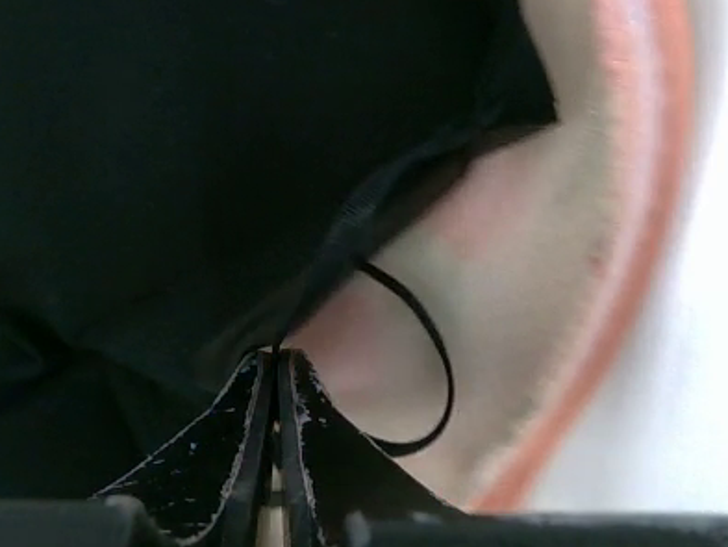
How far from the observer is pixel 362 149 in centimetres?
12.4

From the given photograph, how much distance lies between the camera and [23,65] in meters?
0.13

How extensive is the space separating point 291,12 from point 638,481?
0.329 ft

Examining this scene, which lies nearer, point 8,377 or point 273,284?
point 273,284

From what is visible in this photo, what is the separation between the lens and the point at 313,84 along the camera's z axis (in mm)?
122

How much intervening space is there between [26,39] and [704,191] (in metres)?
0.12

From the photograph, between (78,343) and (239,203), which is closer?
(239,203)

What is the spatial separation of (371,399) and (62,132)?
0.261ft

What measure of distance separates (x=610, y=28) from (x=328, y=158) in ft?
0.16

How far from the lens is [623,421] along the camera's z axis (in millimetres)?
129

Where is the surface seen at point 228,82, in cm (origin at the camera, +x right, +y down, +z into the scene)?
(-2.4, -3.3, 12.5)

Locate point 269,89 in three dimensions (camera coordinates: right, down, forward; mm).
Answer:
(-16, -32, 124)

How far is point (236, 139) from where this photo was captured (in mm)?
127

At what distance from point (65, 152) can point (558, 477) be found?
11.1 cm

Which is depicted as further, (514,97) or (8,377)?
(8,377)

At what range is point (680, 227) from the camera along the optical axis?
0.390 ft

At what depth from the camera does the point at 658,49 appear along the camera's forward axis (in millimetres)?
113

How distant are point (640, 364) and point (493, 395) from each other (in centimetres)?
2.6

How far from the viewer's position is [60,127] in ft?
0.44

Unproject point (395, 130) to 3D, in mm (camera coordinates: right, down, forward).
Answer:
(5, -24, 122)

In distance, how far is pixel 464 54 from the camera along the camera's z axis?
0.12 meters
